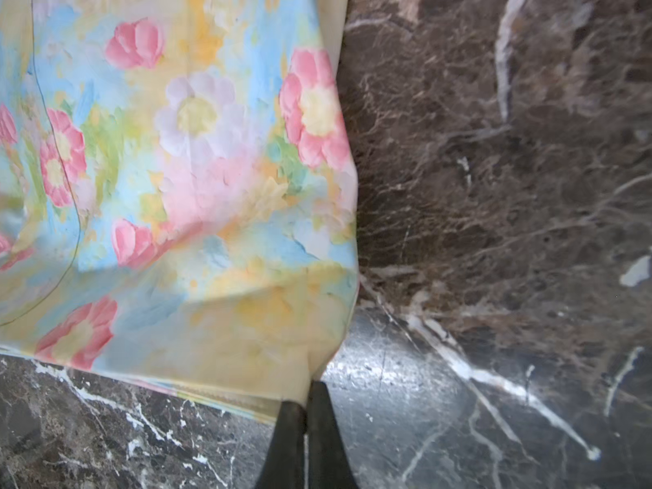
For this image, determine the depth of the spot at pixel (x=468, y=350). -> Maybe 12.4 cm.
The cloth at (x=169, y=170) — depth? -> Depth: 14.6 cm.
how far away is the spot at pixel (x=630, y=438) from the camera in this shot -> About 10.9 cm from the camera.
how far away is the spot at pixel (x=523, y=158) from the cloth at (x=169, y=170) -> approx 16.6 cm
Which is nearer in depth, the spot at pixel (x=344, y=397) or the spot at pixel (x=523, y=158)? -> The spot at pixel (x=523, y=158) is closest.
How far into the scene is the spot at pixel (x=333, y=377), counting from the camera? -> Looks like 14.6 cm.
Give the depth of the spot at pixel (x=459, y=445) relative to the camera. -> I'd say 12.8 cm.
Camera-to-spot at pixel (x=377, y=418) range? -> The camera is 14.0 cm from the spot at pixel (x=377, y=418).
